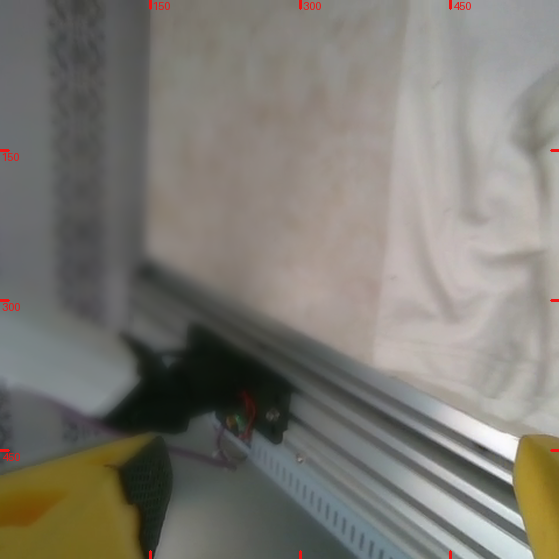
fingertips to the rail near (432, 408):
251 mm
